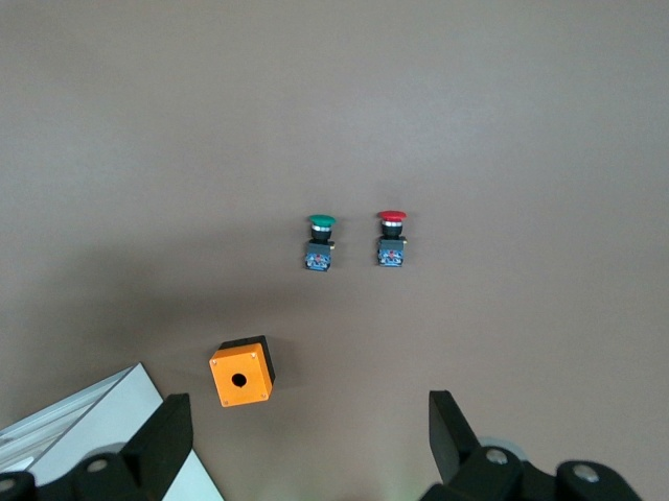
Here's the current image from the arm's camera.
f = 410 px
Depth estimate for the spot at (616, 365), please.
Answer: 636 millimetres
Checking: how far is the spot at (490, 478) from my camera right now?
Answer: 96 millimetres
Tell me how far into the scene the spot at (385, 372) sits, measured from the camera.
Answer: 649 millimetres
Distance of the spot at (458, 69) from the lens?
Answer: 556 millimetres
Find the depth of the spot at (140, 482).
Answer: 116 millimetres
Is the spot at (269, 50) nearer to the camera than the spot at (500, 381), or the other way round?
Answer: The spot at (269, 50)
